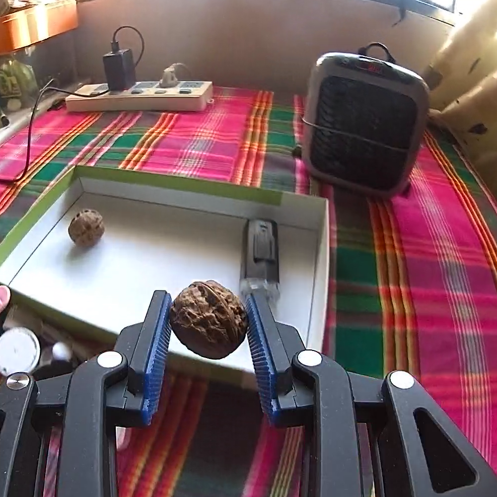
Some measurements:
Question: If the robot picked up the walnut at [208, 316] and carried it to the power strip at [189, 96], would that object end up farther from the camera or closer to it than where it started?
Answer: Farther.

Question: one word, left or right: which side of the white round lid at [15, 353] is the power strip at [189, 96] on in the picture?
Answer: Right.

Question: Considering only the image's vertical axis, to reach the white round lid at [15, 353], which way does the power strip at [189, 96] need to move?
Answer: Down.

